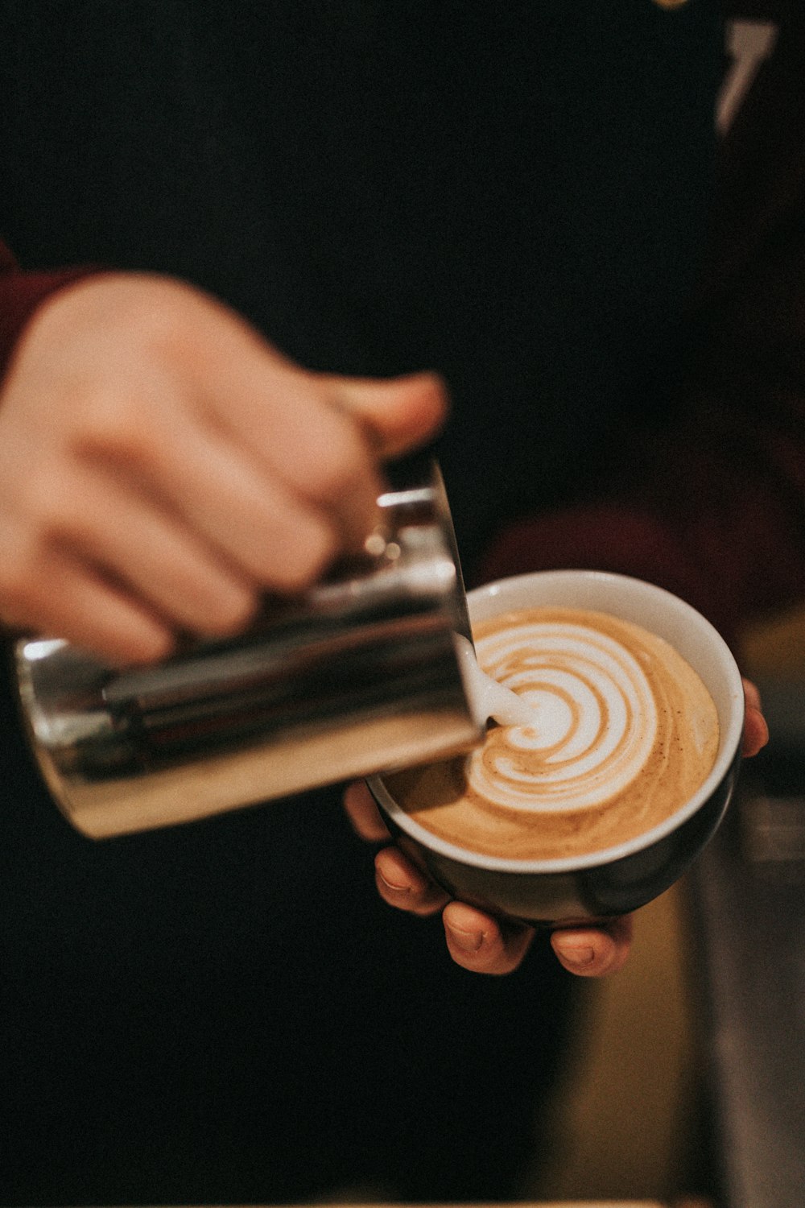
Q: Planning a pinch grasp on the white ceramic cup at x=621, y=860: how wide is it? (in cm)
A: 10
